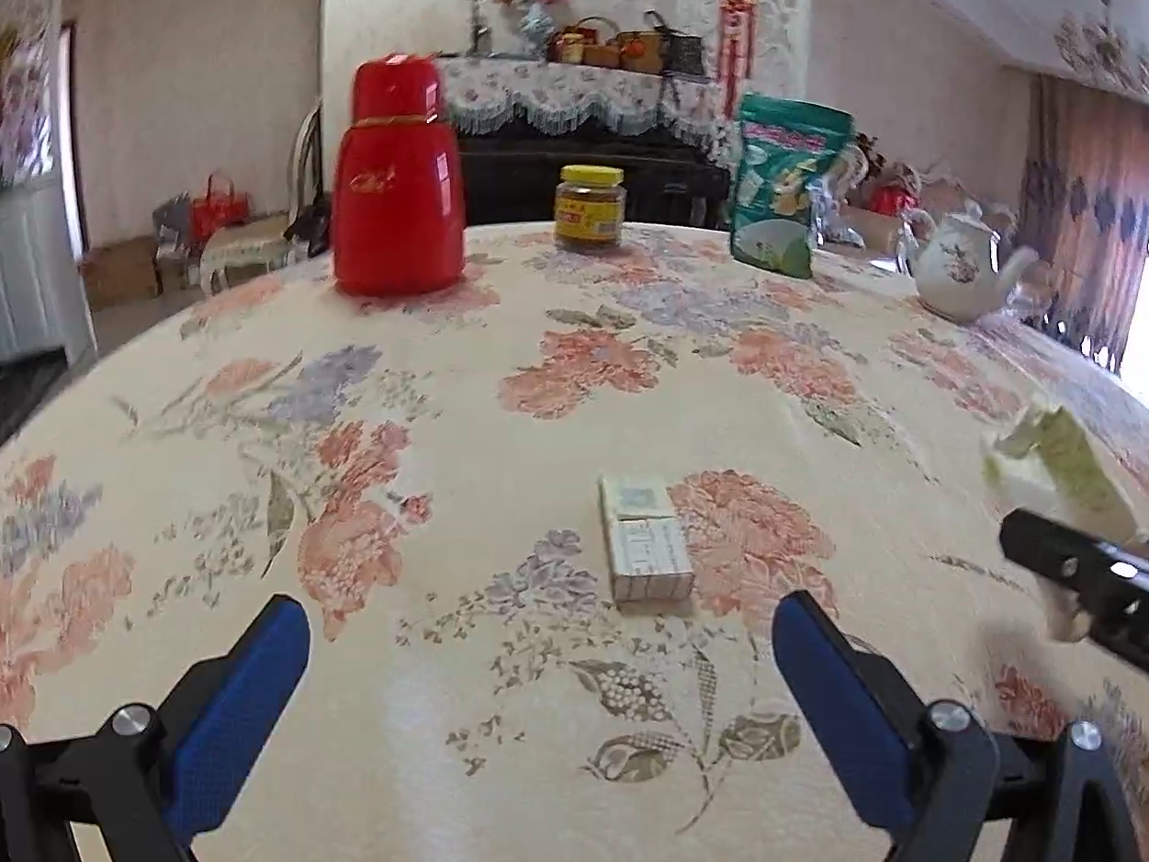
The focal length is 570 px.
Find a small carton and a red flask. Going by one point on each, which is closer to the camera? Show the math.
Small carton: at (643, 527), depth ≈ 23.3 cm
Red flask: at (398, 221), depth ≈ 48.7 cm
Compare the depths: 23.3 < 48.7
Closer: small carton
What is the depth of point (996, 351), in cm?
53.5
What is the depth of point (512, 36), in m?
2.108
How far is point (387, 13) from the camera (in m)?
1.928
